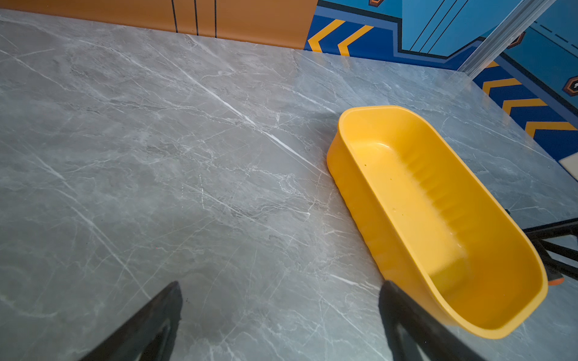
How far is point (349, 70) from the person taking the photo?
462mm

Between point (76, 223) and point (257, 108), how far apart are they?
245mm

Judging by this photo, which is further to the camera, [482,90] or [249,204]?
[482,90]

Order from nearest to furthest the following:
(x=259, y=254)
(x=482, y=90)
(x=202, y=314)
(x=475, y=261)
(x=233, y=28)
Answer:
(x=202, y=314)
(x=259, y=254)
(x=475, y=261)
(x=233, y=28)
(x=482, y=90)

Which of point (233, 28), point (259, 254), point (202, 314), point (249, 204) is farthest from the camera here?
point (233, 28)

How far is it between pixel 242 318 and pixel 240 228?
0.251 ft

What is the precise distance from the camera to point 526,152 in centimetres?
49.0

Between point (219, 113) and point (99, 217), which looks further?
point (219, 113)

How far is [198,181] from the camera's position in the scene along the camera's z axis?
0.231 m

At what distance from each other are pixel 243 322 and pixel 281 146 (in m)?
0.199

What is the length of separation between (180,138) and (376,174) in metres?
0.280

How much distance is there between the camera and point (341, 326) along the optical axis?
7.76 inches

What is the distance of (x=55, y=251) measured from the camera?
0.545 feet

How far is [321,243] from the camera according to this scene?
0.766ft

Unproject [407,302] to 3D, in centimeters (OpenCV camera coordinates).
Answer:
(4.6, 4.4, 8.1)

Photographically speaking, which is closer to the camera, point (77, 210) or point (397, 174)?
point (77, 210)

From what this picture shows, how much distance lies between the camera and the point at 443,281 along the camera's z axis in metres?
0.254

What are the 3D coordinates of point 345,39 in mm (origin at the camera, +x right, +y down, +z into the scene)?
(137, -322, 494)

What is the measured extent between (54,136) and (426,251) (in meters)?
0.453

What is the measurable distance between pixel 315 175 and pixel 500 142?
1.642 ft

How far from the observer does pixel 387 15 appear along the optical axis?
1.552 ft

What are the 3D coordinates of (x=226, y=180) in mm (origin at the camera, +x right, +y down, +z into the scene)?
(-74, 0, 241)

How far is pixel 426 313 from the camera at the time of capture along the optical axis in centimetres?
7.6
